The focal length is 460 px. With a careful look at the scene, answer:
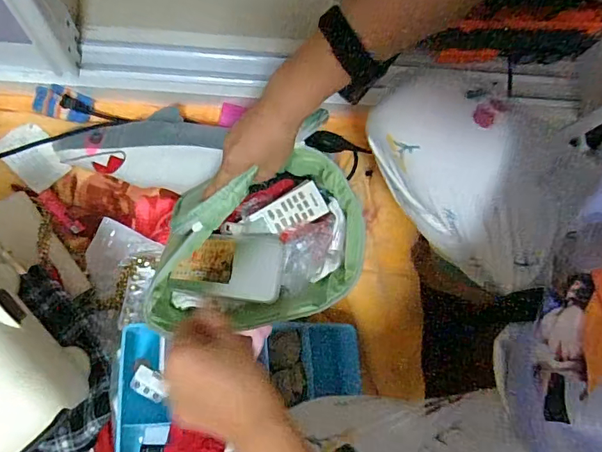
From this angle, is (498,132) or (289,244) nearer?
(498,132)

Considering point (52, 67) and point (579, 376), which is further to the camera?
point (52, 67)

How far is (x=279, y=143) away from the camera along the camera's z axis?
1.507 feet

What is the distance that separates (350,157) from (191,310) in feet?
1.216

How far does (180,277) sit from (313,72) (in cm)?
31.1

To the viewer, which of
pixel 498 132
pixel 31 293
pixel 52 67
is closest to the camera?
pixel 498 132

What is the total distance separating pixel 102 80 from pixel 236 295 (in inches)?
15.61

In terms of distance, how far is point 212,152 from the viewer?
65.1 cm

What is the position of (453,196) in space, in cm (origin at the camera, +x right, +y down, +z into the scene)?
(14.7, -2.8, 45.8)

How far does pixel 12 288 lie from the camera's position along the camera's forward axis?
538 mm

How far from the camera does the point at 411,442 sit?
0.450 metres

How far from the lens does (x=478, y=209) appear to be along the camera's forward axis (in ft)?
1.505

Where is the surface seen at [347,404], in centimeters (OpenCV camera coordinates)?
(4.7, 18.4, 47.6)

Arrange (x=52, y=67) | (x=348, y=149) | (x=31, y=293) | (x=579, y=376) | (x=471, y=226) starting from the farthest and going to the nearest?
(x=348, y=149) → (x=52, y=67) → (x=31, y=293) → (x=471, y=226) → (x=579, y=376)

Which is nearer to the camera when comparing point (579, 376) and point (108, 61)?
point (579, 376)

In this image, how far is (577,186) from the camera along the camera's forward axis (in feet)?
1.408

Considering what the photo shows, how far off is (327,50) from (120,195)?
16.62 inches

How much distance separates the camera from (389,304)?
2.241 ft

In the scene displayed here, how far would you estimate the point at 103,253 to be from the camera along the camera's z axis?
65.4cm

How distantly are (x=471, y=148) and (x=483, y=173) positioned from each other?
0.028m

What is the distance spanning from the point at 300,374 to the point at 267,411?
0.991 ft

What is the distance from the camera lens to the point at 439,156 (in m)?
0.438

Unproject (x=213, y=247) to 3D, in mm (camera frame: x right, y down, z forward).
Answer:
(-111, 27, 571)
